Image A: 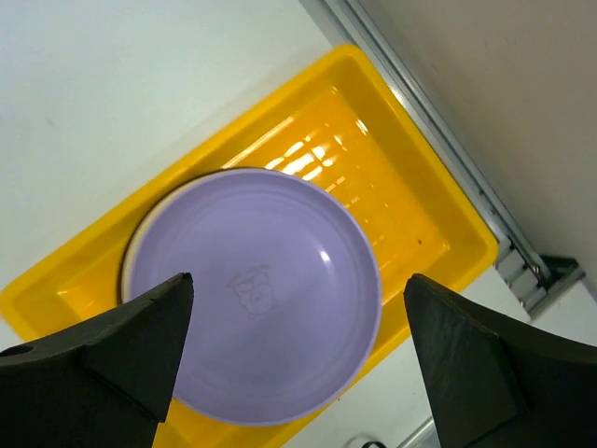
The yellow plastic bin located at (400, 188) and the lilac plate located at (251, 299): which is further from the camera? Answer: The yellow plastic bin
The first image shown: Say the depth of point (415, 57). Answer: 40.0 cm
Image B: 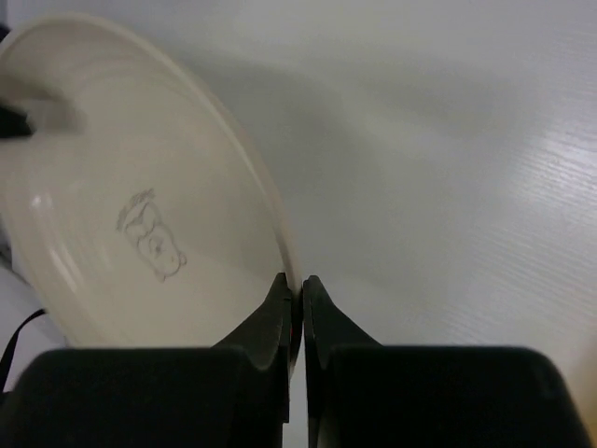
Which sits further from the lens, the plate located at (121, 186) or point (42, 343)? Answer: Point (42, 343)
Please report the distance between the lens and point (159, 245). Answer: 18.4 cm
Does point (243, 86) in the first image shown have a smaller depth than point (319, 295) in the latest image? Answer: No
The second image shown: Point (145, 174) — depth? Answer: 17.4 cm
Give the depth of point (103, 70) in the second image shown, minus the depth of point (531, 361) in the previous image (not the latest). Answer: 9.2 cm
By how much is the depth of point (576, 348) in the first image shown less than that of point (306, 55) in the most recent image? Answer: 20.7 cm
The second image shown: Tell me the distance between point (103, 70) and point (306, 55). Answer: 16.3 cm
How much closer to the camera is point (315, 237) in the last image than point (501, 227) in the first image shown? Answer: 11.6 cm
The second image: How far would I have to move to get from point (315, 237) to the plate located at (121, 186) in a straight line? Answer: 16.4 cm
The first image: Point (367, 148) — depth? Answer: 37.8 cm
